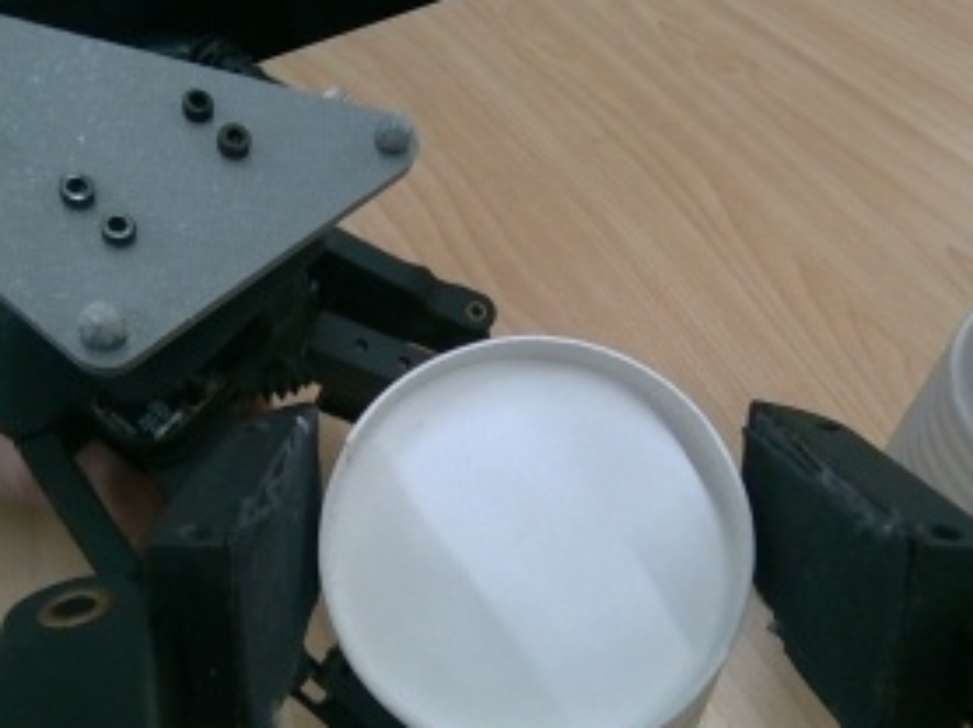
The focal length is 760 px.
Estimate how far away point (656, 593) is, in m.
0.09
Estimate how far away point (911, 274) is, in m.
0.30
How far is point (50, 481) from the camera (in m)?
0.14
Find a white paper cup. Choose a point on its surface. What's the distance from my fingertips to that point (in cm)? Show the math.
Where the fingertips would meet: at (524, 456), depth ≈ 11.2 cm
White paper cup: at (540, 533), depth ≈ 8.9 cm
Ahead = object depth - fingertip depth = 8.9 - 11.2 = -2.3 cm
Right of the fingertips ≈ 0.0 cm
Down from the fingertips ≈ 0.8 cm
Total distance = √(ahead² + right² + down²) = √((-2.3)² + 0.0² + 0.8²) = 2.4 cm
